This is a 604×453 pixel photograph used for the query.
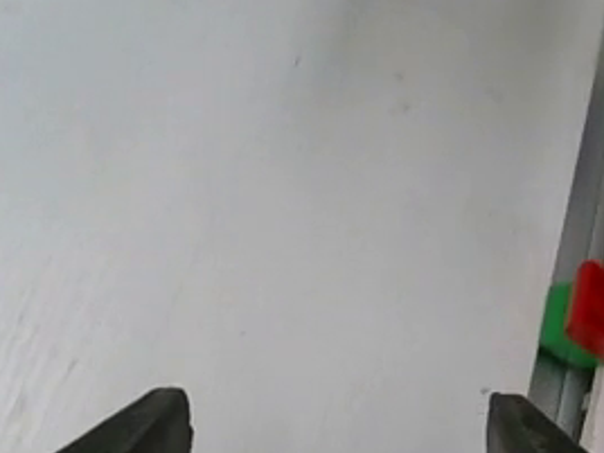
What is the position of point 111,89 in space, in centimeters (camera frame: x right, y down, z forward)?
(-8.1, -5.8, 39.2)

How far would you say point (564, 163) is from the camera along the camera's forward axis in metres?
0.46

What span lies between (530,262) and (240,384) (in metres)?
0.16

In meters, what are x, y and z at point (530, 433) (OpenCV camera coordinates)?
(0.031, 0.028, 0.115)

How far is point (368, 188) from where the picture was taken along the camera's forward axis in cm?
41.6

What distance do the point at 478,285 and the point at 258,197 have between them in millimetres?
113

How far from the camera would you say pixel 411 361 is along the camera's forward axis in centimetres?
39.3

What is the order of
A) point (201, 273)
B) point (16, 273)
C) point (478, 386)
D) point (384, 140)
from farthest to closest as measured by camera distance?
point (384, 140) → point (478, 386) → point (201, 273) → point (16, 273)

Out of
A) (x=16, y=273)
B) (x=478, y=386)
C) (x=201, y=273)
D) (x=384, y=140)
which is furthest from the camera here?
(x=384, y=140)

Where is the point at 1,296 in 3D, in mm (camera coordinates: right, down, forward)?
(-115, 27, 347)

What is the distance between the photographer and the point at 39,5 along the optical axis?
1.295ft

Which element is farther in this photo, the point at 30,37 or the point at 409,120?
the point at 409,120

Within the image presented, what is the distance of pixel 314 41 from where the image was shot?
43.4 cm

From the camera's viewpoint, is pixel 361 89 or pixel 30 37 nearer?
pixel 30 37

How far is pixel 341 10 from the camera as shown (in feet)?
1.46

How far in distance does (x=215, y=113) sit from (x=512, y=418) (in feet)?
0.98

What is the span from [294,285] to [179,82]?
0.339 ft

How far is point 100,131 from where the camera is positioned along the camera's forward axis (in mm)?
384

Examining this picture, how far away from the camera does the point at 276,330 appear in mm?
378

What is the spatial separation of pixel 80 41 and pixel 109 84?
0.02m

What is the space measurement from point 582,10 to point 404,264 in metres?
0.20

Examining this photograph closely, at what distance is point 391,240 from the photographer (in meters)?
0.41

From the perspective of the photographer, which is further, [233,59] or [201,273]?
[233,59]
